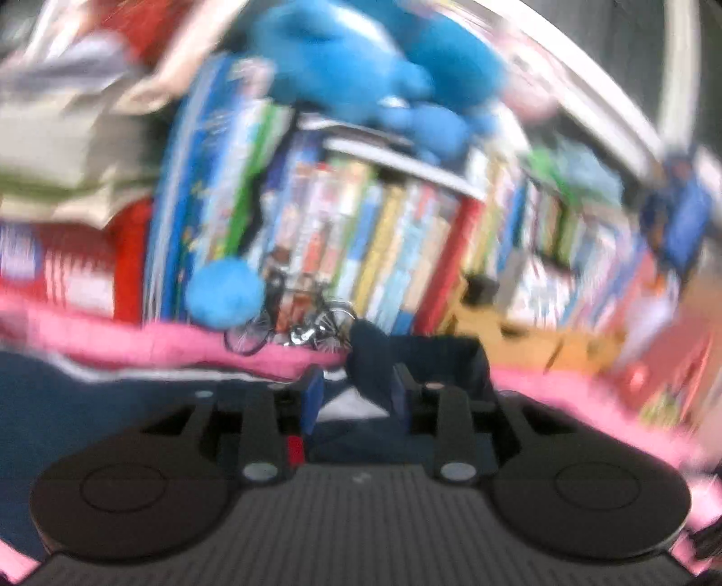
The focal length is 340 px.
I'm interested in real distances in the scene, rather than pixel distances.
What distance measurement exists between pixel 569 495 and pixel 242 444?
70mm

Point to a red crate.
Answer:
[68,271]

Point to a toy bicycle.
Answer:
(293, 329)

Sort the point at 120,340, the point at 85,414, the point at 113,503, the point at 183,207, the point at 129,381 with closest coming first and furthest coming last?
the point at 113,503 → the point at 85,414 → the point at 129,381 → the point at 120,340 → the point at 183,207

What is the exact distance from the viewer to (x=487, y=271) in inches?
14.85

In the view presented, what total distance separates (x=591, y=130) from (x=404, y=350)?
1.541 ft

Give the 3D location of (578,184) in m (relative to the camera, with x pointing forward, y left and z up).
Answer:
(0.388, -0.308, 0.152)

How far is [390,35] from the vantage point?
28.7 centimetres

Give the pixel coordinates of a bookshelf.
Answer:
[384,244]

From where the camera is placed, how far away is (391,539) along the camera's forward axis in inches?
1.68

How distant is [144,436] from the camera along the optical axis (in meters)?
0.063

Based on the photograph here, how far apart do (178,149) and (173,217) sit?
65mm

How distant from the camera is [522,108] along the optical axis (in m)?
0.377

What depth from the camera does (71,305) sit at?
0.262 meters

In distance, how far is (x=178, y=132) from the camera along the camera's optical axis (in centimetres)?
25.2

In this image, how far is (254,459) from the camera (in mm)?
63

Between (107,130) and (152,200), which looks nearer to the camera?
(107,130)

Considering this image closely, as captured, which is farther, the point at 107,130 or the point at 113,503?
the point at 107,130

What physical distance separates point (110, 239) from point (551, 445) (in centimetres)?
36.1

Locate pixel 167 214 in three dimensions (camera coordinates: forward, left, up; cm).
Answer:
(27.8, 18.4, 7.4)
